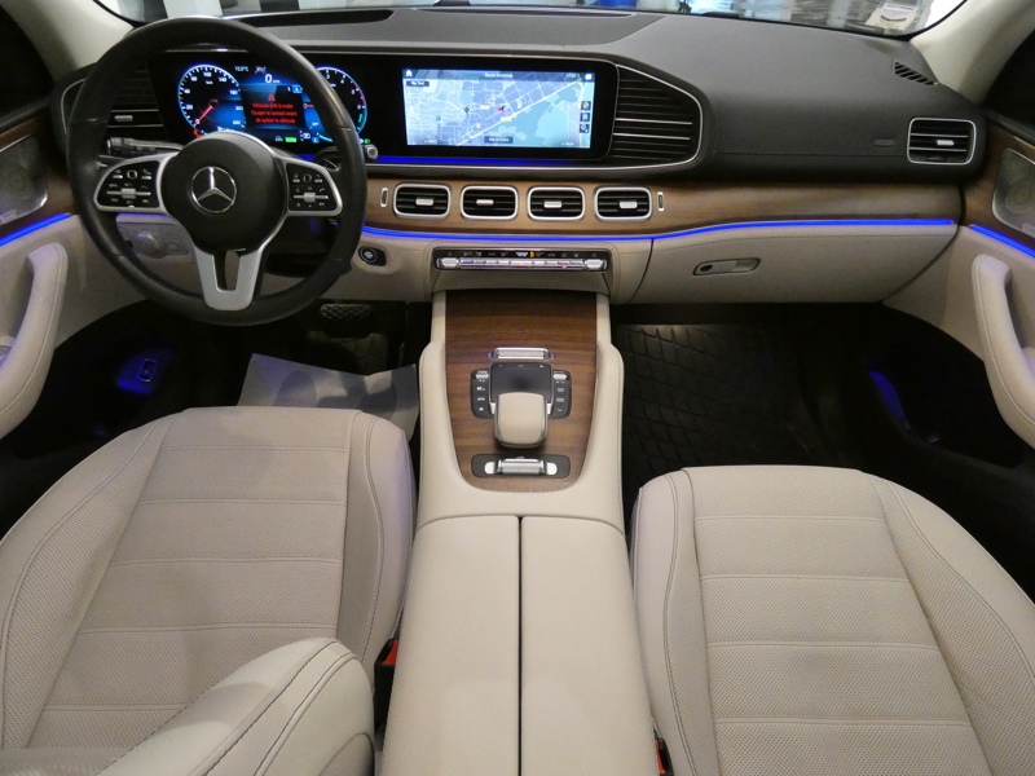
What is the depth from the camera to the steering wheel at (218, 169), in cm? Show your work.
Edge pixels: (216, 19), (216, 324)
Physical size across the line of sight ≈ 40.7 cm
Apparent size = 324 - 19 = 305 px
Focal length ≈ 600 px
Depth = focal length * physical size / apparent size = 600 * 40.7 / 305 = 80.1 cm
